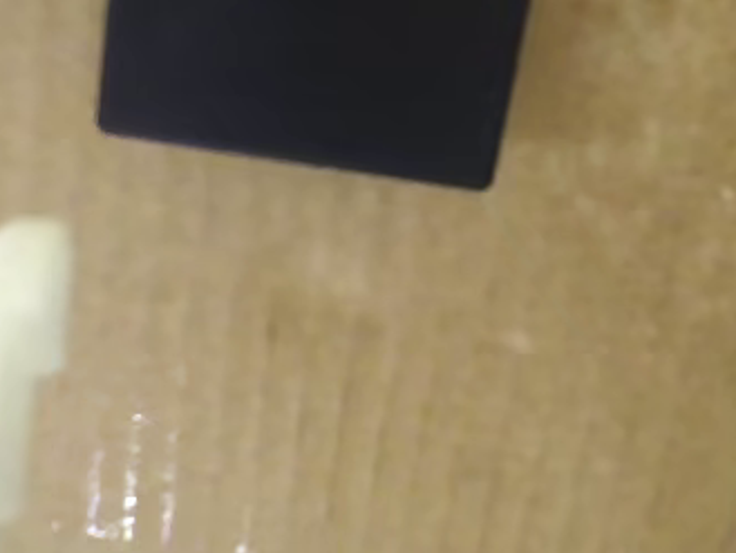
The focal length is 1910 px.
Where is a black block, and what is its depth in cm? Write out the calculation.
Position in the image: (265, 36)
Edges: (108, 13), (513, 75)
Size in pixels = √((513 - 108)² + (75 - 13)²) = 410 px
Physical size ≈ 3.6 cm
Depth = focal length · physical size / size in pixels = 1910 · 3.6 / 410 = 16.8 cm
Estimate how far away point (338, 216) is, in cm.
18.8
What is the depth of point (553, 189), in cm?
18.8
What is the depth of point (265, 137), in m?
0.17
